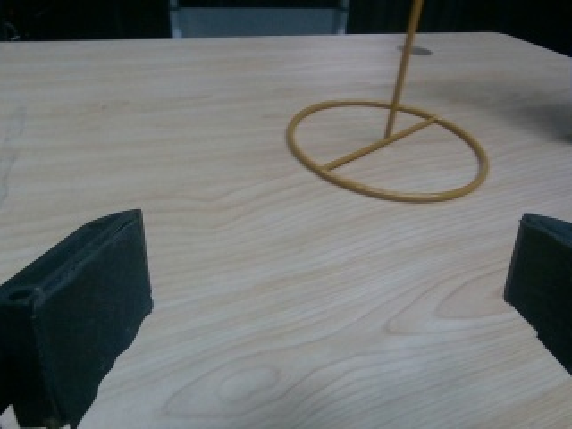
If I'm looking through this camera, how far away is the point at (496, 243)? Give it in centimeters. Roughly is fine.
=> 23
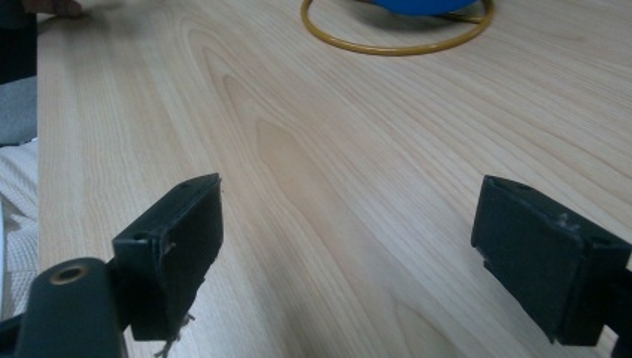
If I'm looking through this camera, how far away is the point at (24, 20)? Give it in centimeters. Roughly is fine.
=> 30
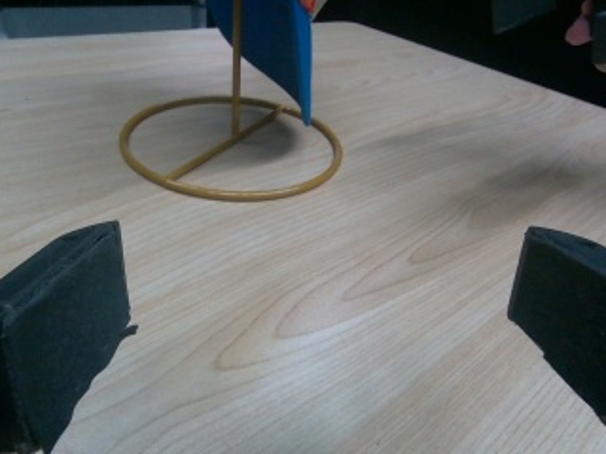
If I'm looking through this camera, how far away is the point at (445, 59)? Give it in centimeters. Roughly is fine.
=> 60
